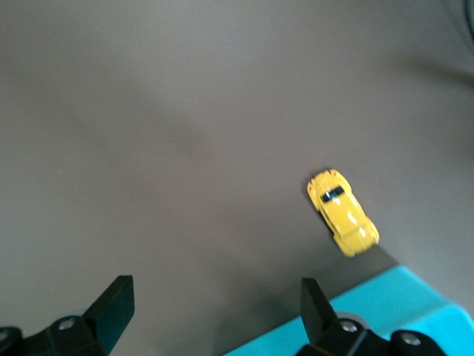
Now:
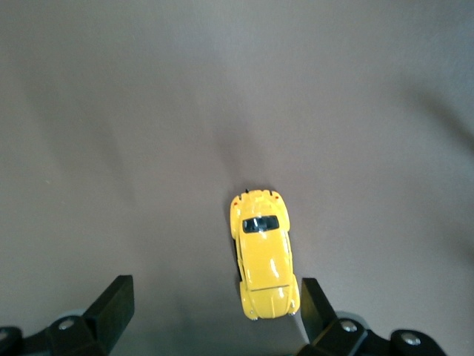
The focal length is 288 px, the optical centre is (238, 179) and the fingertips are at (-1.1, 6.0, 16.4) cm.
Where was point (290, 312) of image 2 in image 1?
[374, 243]
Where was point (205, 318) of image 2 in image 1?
[319, 268]
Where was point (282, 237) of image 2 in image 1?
[349, 196]
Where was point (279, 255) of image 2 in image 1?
[352, 208]
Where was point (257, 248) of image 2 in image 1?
[336, 210]
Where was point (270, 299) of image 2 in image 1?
[358, 238]
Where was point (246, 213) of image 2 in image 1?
[320, 192]
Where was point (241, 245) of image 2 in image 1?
[326, 212]
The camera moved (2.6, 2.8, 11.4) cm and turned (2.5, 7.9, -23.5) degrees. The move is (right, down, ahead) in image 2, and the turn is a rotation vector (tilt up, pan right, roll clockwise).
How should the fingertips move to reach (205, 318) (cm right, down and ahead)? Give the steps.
In image 1: (319, 268)
Lens distortion: small
Corrected for the turn = (319, 268) rotated by (-2.5, -7.9, 23.5) degrees = (235, 297)
Shift in x = 235 - 205 = 30 px
Pixels from centre = 235 - 238 = -3 px
Depth = (focal length · move right - pixels from centre · move ahead) / shift = (288 · 2.6 - (-3) · 11.4) / 30 = (748.8 - (-34.2)) / 30 = 783 / 30 = 26.1 cm
Right of the camera = (x - centre x) · depth / focal length = (205 - 238) · 26.1 / 288 = -3.0 cm
Down from the camera = (y - centre y) · depth / focal length = (318 - 179) · 26.1 / 288 = 12.6 cm
Offset = (right, down, depth) - fingertips = (-3.0, 12.6, 26.1) - (-1.1, 6.0, 16.4) = (-1.9, 6.6, 9.7) cm
Is that point where the fingertips would close? no
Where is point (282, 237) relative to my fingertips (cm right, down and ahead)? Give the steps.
In image 1: (349, 196)
Lens distortion: small
Corrected for the turn = (349, 196) rotated by (-2.5, -7.9, 23.5) degrees = (289, 241)
Shift in x = 289 - 282 = 7 px, too small to triangulate
Estimated depth ≈ 20.1 cm
Right of the camera = (x - centre x) · depth / focal length = (282 - 238) · 20.1 / 288 = 3.1 cm
Down from the camera = (y - centre y) · depth / focal length = (237 - 179) · 20.1 / 288 = 4.0 cm
Offset = (right, down, depth) - fingertips = (3.1, 4.0, 20.1) - (-1.1, 6.0, 16.4) = (4.2, -2.0, 3.7) cm
Is that point where the fingertips would close? no
